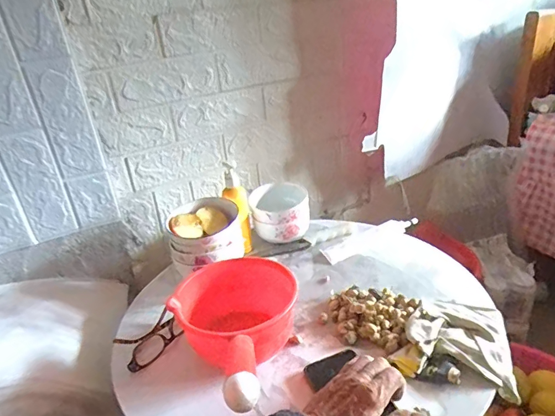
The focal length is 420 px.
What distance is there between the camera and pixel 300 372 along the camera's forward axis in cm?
56.5

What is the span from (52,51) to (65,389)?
543 millimetres

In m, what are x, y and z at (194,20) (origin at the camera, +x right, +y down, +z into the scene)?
(-0.156, -0.351, 0.792)

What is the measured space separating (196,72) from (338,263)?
45.9 cm

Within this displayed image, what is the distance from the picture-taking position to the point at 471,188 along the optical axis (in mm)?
1118

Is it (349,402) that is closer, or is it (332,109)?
(349,402)

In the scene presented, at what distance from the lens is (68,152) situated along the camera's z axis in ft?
2.49

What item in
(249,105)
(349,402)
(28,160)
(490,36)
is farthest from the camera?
(490,36)

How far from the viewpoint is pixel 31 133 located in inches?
28.47

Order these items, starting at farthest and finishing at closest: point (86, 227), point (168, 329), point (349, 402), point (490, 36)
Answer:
point (490, 36), point (86, 227), point (168, 329), point (349, 402)

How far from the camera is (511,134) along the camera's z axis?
122.9cm

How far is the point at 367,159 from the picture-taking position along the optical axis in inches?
42.76

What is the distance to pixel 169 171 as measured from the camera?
858 millimetres

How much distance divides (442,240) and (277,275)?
2.132 feet

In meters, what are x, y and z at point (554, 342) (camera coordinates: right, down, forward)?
(0.770, 0.375, 1.159)

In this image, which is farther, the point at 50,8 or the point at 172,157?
the point at 172,157

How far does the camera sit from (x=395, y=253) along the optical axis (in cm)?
80.0

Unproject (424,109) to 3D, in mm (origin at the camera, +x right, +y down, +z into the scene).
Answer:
(364, -243, 1037)

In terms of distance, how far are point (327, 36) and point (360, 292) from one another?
0.56 metres

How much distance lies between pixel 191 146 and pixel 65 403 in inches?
19.67

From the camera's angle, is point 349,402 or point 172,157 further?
point 172,157

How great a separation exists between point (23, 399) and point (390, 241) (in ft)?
2.15

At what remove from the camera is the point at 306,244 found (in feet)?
2.78
